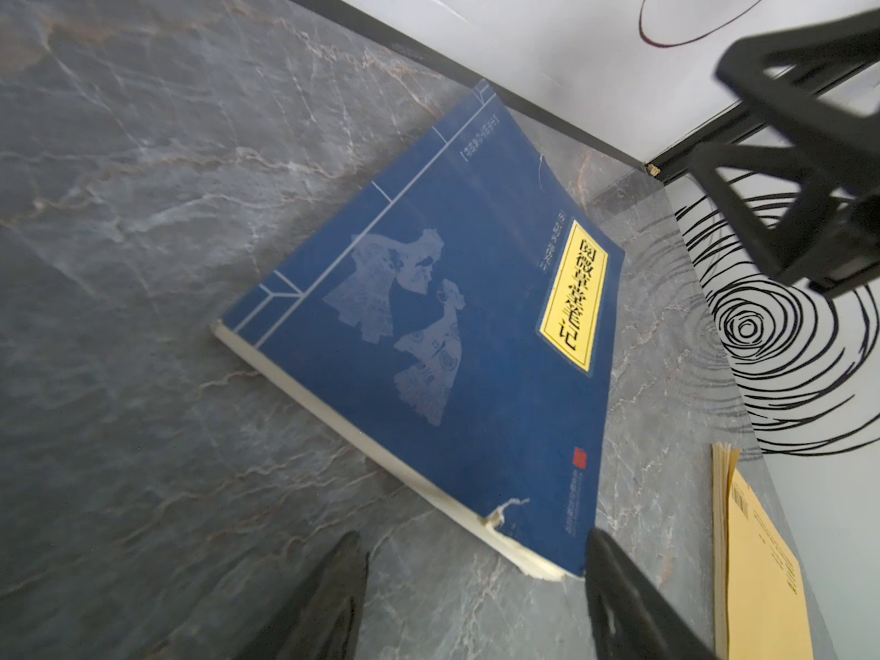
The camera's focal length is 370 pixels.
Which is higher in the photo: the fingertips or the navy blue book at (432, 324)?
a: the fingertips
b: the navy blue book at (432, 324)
b
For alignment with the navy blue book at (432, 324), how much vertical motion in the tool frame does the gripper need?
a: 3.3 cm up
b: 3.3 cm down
a
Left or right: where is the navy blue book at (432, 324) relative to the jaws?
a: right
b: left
b
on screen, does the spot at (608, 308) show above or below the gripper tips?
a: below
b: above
b
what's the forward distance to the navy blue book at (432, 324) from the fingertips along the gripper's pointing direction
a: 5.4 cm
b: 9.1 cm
a
